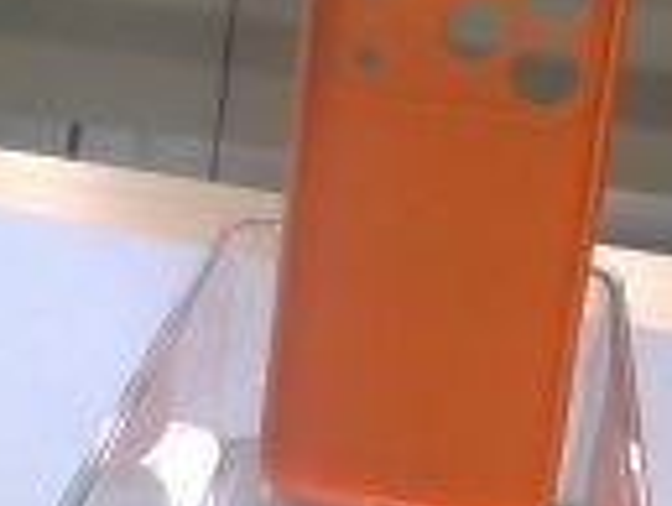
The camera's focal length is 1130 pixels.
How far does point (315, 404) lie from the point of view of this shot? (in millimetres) 306mm.
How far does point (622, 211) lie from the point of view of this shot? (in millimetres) 1909mm.
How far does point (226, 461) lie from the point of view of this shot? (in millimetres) 325mm.
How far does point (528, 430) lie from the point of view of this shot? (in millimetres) 302mm.
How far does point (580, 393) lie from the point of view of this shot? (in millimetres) 316mm.
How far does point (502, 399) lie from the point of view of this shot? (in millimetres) 302mm.
